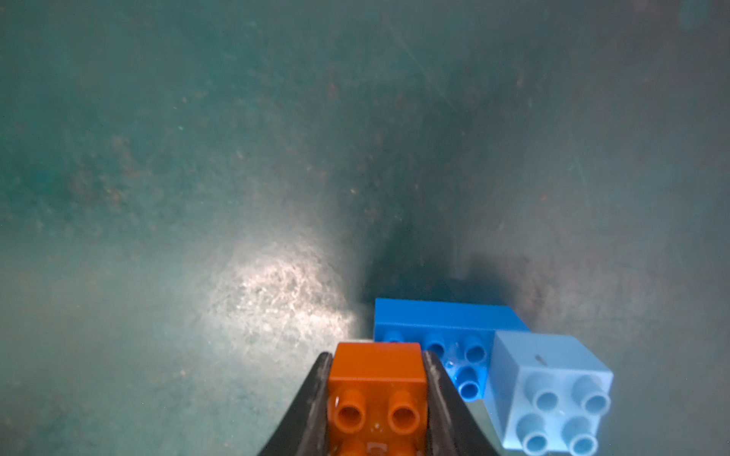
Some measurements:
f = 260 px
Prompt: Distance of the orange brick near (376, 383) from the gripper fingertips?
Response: 22 millimetres in a straight line.

